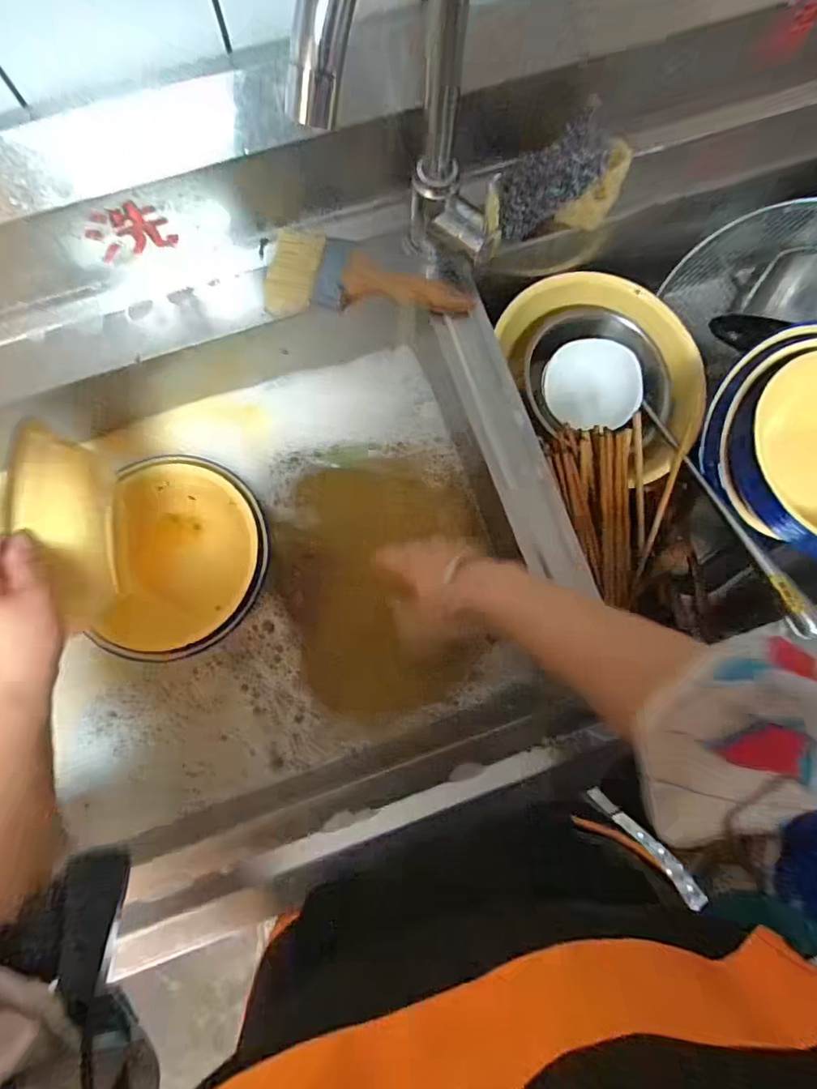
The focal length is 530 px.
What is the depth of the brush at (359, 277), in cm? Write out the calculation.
Edge pixels: (263, 301), (472, 297)
Real size across the line of sight: about 19.4 cm
Apparent size = sqrt((472 - 263)^2 + (301 - 297)^2) = 209 px
Depth = focal length * real size / apparent size = 530 * 19.4 / 209 = 49.2 cm
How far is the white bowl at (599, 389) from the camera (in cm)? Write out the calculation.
Edge pixels: (542, 384), (643, 384)
Real size across the line of sight: about 12.1 cm
Apparent size = 643 - 542 = 101 px
Depth = focal length * real size / apparent size = 530 * 12.1 / 101 = 63.5 cm
